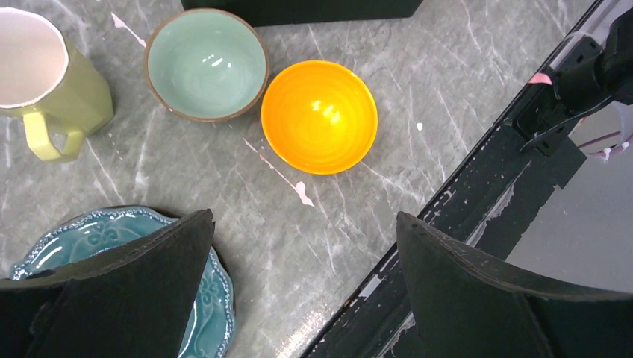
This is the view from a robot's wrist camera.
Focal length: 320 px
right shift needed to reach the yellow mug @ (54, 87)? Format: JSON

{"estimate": false}

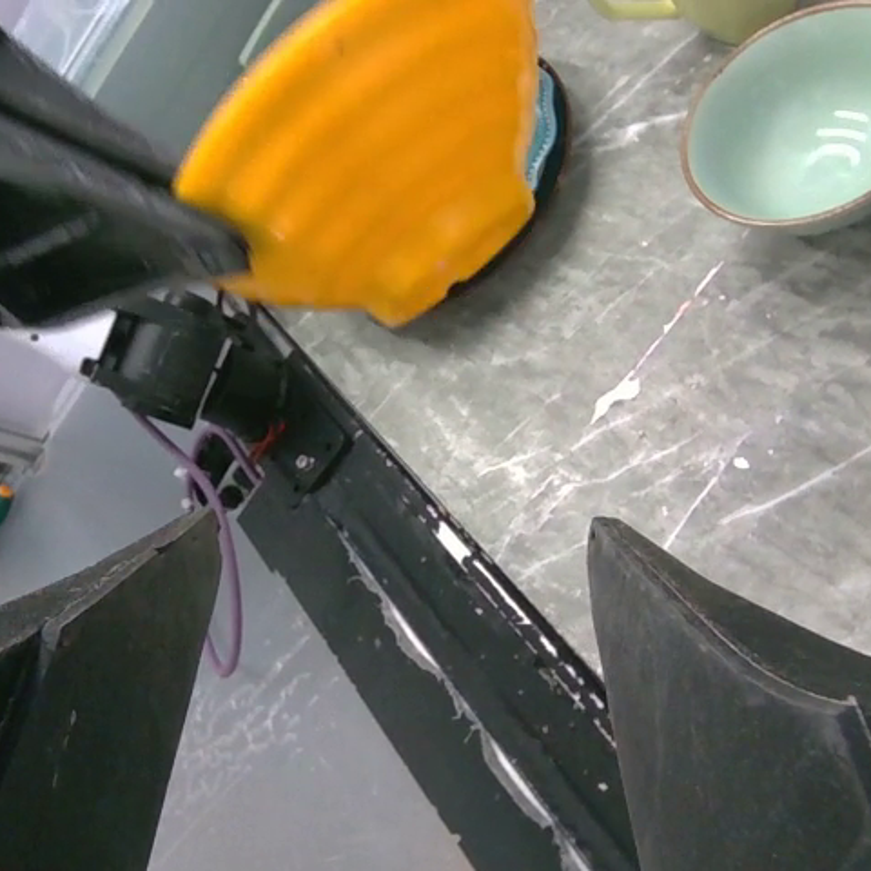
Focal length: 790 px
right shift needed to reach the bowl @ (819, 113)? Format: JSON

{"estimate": true}

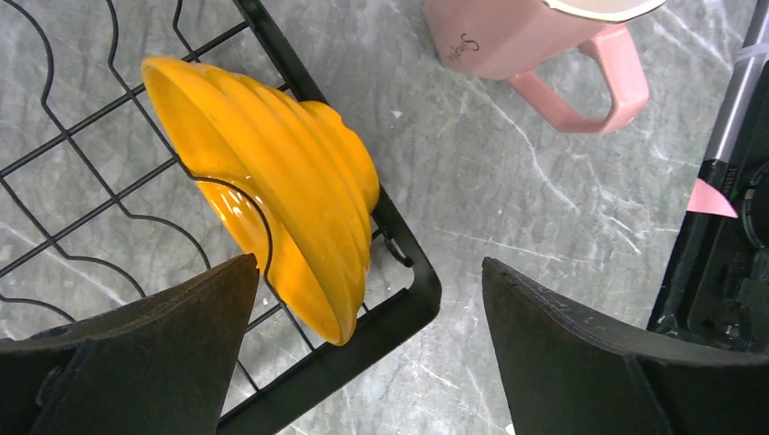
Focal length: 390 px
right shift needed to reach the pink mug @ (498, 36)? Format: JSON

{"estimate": true}

